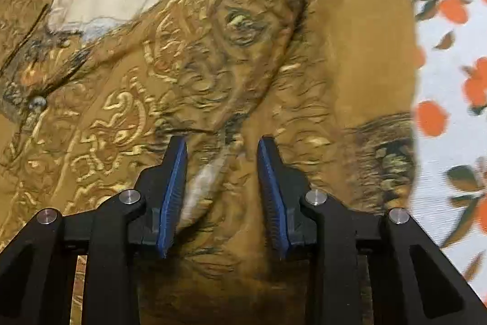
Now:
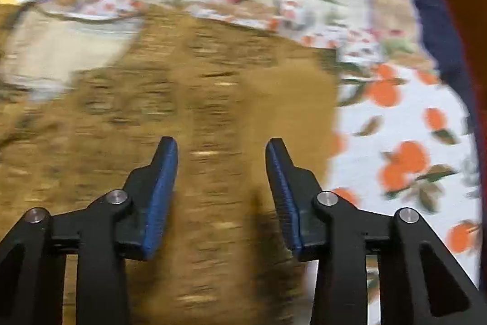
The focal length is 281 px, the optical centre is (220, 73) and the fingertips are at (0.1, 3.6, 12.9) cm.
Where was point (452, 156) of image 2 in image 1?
out of view
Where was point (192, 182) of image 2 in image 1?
[277, 98]
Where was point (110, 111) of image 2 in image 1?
[173, 35]
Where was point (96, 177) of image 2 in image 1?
[161, 105]
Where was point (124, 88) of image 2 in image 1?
[187, 12]
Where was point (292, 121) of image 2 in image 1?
[368, 32]
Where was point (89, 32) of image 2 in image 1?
out of view
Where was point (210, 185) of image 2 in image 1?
[295, 100]
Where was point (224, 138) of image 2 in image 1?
[303, 50]
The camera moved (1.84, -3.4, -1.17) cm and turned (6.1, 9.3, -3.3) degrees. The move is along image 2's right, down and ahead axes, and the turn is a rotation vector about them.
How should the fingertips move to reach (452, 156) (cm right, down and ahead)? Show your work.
In image 1: out of view, so can't triangulate
Depth by eye ~ 14.5 cm
Right of the camera ~ 16.9 cm
Down from the camera ~ 6.1 cm
Offset = (right, down, depth) - fingertips = (16.9, 6.1, 14.5) - (0.1, 3.6, 12.9) = (16.8, 2.5, 1.6) cm
Would the fingertips close on that exact spot? no
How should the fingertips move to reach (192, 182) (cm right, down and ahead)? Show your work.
In image 1: (277, 98)
Lens distortion: too large to triangulate
Depth by eye ~ 15.1 cm
Right of the camera ~ -1.5 cm
Down from the camera ~ 6.2 cm
Offset = (right, down, depth) - fingertips = (-1.5, 6.2, 15.1) - (0.1, 3.6, 12.9) = (-1.6, 2.6, 2.2) cm
Would the fingertips close on that exact spot? no
